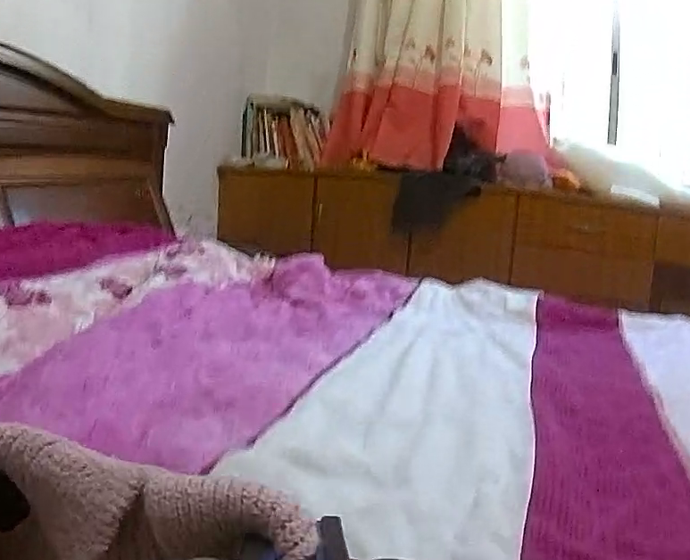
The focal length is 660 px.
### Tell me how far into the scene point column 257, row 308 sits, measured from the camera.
Looks like 4 feet.

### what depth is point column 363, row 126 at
9 feet, roughly.

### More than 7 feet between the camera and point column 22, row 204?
no

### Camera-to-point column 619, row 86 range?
9 feet, roughly.

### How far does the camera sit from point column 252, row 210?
It's 9 feet away.

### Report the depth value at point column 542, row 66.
Somewhere near 9 feet.

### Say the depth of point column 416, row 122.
That's 8 feet.

